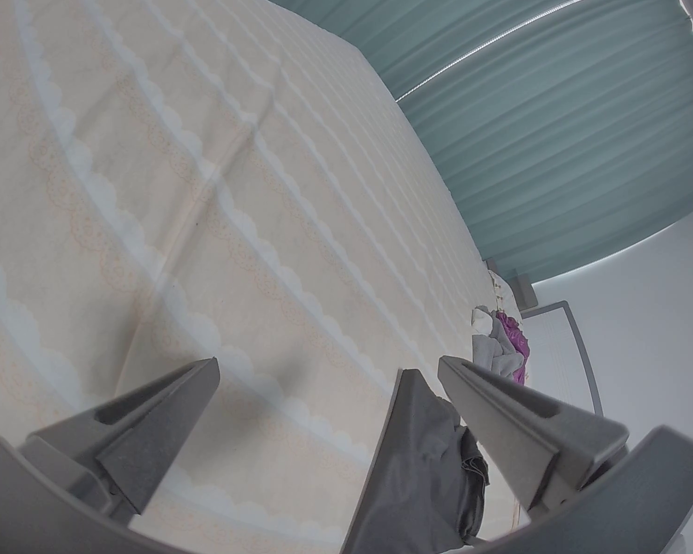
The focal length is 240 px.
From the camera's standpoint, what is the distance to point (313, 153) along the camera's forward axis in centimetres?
26.7

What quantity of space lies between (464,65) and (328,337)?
162.0cm

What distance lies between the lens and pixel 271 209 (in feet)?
0.64

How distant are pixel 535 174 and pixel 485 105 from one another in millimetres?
551

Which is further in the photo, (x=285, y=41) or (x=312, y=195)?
(x=285, y=41)

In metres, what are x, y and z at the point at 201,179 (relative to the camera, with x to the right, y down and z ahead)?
(-0.104, -0.068, 0.146)

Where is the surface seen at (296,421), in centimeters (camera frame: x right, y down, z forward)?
(-3.4, 10.4, 15.9)

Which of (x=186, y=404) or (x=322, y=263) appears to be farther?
(x=322, y=263)

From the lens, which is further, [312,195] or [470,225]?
[470,225]

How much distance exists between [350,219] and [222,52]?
260 mm

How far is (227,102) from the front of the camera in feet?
0.58

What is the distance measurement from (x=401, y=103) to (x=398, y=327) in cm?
149.4

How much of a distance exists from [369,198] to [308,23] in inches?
26.01

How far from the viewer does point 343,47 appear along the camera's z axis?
66.3cm

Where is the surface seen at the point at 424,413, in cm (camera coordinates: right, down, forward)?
(9.5, 16.5, 26.9)

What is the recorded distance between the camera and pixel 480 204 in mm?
1509

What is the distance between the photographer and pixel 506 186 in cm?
136.5

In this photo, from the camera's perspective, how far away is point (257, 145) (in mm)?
198

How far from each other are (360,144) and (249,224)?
314 millimetres

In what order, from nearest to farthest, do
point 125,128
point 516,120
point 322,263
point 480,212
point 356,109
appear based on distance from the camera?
point 125,128 < point 322,263 < point 356,109 < point 516,120 < point 480,212

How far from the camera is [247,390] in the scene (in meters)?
0.14

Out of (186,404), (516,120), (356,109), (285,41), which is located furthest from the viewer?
(516,120)

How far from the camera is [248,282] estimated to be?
16.1 centimetres
